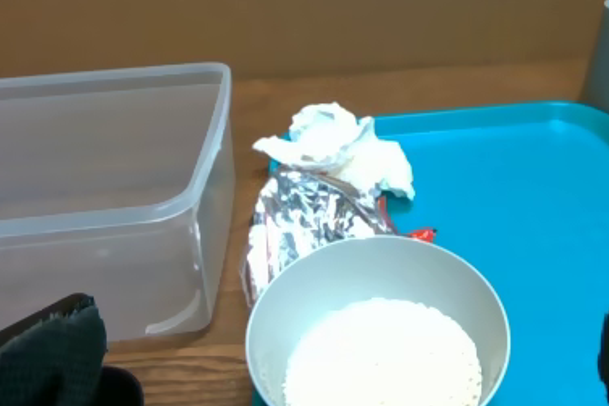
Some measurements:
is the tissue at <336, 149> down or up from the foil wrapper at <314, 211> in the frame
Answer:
up
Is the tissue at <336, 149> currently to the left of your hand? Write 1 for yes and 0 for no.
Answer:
1
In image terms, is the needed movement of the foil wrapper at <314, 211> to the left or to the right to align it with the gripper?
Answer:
right
